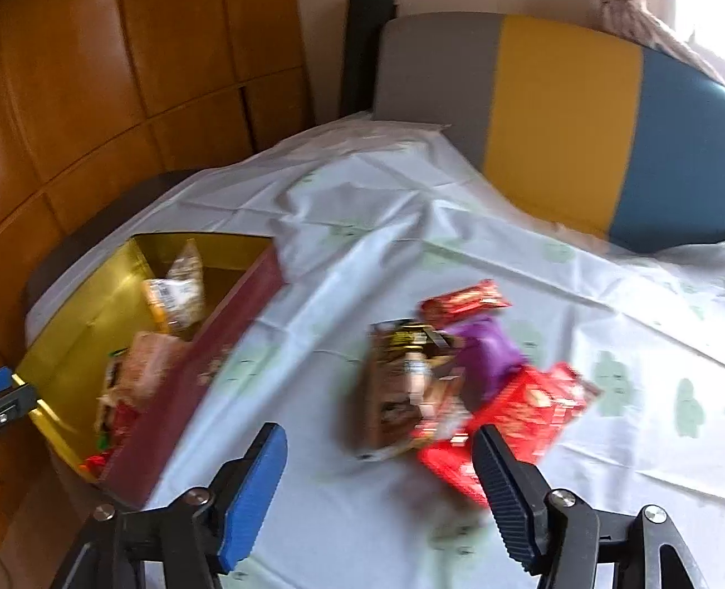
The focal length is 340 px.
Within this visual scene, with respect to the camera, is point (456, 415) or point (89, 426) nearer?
point (456, 415)

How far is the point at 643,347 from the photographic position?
0.248 m

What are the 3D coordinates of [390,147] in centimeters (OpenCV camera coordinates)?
(5.0, -28.5, 61.8)

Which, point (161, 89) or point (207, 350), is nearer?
point (207, 350)

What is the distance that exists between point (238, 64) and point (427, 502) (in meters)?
1.367

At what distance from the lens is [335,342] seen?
0.942 ft

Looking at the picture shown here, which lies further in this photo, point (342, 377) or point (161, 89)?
point (161, 89)

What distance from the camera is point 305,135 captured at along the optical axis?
83.1 cm

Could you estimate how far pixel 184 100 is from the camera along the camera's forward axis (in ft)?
2.905

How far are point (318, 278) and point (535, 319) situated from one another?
0.212m

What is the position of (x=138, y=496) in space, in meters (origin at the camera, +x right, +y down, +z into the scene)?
(-0.165, 0.137, 0.175)

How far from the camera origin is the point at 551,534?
5.4 cm

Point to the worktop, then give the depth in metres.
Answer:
(381, 561), 0.155 metres

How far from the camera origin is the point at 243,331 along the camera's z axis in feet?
0.949

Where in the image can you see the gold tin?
[75, 327]

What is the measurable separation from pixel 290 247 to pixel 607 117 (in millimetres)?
789

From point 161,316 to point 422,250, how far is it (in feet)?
0.873

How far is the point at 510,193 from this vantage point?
0.834 metres

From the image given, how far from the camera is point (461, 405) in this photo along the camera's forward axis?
23.0 centimetres
